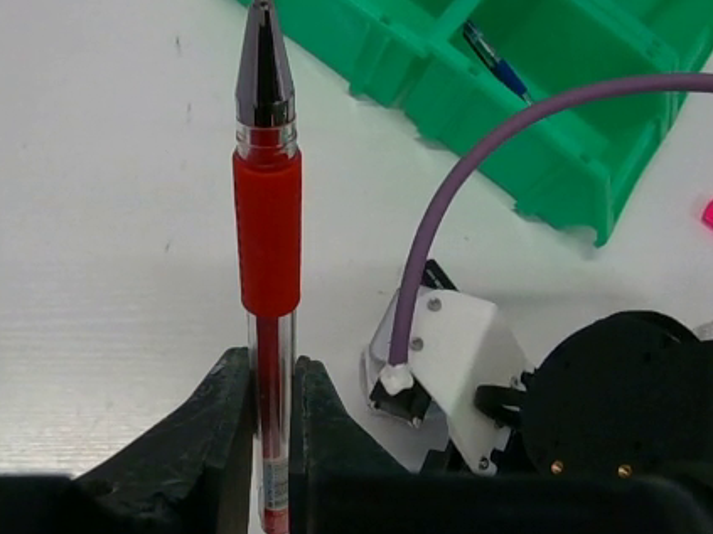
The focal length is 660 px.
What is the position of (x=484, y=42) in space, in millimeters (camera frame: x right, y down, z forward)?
(90, -159, 484)

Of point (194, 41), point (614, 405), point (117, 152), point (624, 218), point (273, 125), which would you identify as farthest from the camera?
point (624, 218)

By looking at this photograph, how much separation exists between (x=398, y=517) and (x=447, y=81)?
0.429m

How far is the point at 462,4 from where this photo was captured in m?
0.443

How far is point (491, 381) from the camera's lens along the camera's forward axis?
11.62 inches

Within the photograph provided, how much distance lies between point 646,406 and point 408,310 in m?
0.115

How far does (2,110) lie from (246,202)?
0.396 metres

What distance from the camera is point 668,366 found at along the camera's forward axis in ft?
0.638

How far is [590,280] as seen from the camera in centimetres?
48.9

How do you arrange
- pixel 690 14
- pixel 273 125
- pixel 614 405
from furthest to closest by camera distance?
1. pixel 690 14
2. pixel 614 405
3. pixel 273 125

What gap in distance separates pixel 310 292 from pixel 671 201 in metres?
0.302

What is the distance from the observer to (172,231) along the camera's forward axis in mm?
419

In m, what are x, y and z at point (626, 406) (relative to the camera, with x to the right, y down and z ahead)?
(0.078, 0.041, 0.198)

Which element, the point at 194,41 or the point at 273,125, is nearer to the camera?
the point at 273,125

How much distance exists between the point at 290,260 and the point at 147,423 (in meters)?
0.301

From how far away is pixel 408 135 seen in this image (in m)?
0.495

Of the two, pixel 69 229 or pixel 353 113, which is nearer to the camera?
pixel 69 229

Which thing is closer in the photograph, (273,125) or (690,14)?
(273,125)

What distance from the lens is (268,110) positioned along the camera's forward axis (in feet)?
0.302

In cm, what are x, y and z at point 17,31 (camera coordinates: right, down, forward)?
(-23.4, -16.3, 44.2)

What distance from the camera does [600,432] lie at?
7.89 inches

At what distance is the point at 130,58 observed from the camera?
18.02 inches

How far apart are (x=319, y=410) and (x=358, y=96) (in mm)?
418
